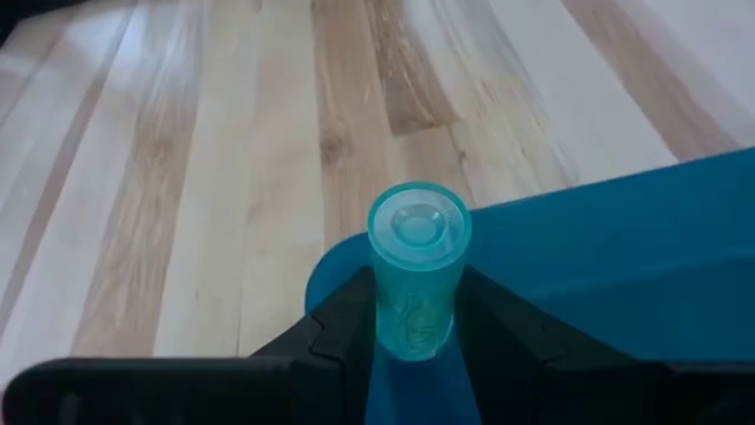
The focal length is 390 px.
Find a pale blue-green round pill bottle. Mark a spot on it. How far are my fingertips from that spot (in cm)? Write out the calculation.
Where the fingertips would meet: pixel (417, 280), depth ≈ 10.9 cm
Pale blue-green round pill bottle: pixel (418, 222), depth ≈ 9.0 cm
Forward = object depth - fingertip depth = 9.0 - 10.9 = -1.9 cm
Right of the fingertips ≈ -0.2 cm
Down from the fingertips ≈ -1.7 cm
Straight-line distance = √(forward² + right² + down²) = √((-1.9)² + (-0.2)² + (-1.7)²) = 2.6 cm
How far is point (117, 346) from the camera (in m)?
0.185
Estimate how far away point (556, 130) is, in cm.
20.5
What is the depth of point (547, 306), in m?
0.154
